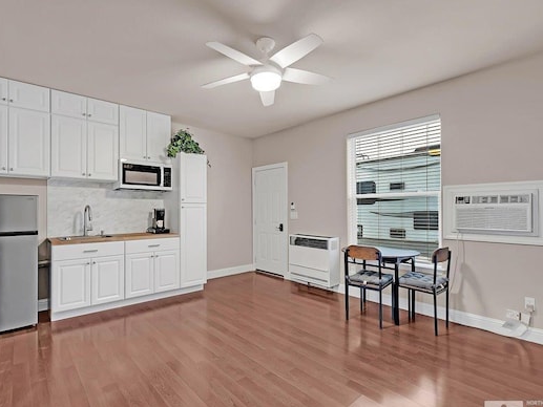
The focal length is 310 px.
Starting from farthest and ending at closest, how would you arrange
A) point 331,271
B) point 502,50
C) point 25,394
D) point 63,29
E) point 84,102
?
point 331,271
point 84,102
point 502,50
point 63,29
point 25,394

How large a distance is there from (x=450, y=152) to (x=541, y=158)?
80cm

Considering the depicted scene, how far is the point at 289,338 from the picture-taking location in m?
3.03

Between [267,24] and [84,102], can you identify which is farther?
[84,102]

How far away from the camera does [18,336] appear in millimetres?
2994

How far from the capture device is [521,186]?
10.2ft

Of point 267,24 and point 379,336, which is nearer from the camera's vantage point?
point 267,24

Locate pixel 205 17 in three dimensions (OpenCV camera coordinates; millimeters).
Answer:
(-511, -1430, 2353)

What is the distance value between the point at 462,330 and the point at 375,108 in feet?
9.46

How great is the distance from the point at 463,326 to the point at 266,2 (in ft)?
12.0

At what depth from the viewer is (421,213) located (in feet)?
13.0

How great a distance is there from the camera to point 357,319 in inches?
141

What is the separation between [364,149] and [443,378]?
3.03 m

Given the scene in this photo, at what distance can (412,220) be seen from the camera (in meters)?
4.06

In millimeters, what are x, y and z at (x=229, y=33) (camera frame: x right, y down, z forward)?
(-354, -1422, 2564)

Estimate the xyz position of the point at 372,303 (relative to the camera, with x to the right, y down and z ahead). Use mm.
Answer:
(1349, 1350, 4190)

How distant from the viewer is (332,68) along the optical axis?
324 centimetres

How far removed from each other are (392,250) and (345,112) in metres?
2.14

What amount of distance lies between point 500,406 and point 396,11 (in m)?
2.81

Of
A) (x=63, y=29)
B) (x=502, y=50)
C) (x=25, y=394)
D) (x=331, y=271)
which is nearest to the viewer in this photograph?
(x=25, y=394)

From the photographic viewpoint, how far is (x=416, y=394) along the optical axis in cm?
215

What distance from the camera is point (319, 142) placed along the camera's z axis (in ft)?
16.7

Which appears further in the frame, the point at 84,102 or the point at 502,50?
the point at 84,102
